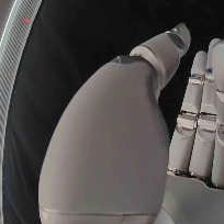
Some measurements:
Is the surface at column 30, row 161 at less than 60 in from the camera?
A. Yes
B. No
A
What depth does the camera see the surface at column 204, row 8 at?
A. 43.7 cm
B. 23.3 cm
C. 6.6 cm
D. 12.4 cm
A
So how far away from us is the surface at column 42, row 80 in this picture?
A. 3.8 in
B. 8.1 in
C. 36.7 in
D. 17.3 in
C
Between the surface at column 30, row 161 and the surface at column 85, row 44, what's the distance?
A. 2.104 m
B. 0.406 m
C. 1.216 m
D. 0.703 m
D
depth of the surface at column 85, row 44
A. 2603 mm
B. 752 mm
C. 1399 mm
B
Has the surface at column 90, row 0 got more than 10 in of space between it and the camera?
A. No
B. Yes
B
